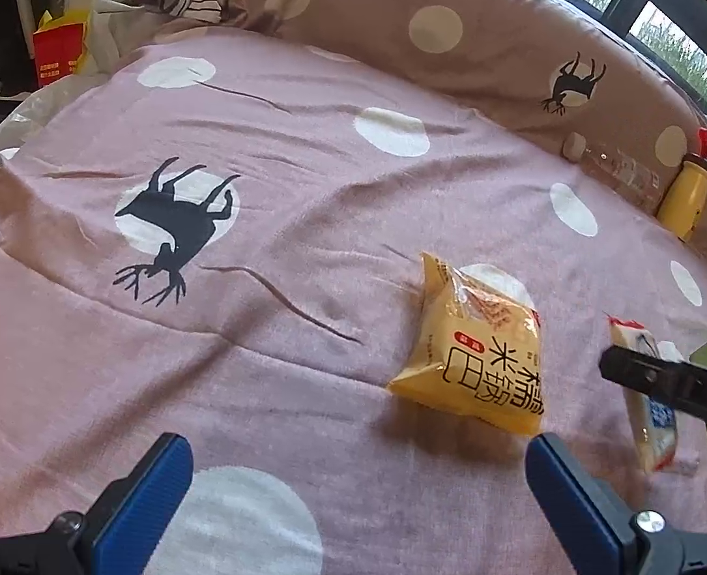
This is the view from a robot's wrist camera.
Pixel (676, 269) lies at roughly 385 millimeters from the camera.
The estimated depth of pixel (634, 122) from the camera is 451 millimeters.
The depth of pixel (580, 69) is 432 millimeters.
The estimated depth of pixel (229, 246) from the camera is 204 millimeters.
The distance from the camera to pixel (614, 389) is 230 millimeters.
